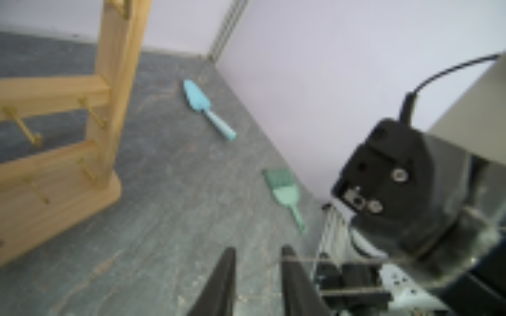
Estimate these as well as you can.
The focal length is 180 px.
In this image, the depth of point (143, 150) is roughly 13.4 in.
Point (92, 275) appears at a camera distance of 8.6 in.
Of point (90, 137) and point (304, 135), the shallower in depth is point (90, 137).
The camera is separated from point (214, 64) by 29.1 in.
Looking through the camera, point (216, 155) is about 17.7 in away.
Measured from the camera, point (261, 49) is 25.2 in away.
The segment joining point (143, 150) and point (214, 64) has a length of 20.8 in.
